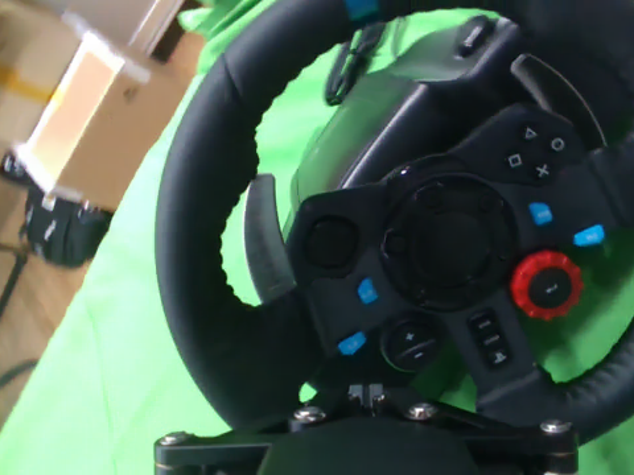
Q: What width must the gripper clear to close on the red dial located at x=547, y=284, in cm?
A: I'd estimate 3.5cm.
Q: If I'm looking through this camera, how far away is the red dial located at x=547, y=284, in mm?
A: 304mm, roughly.
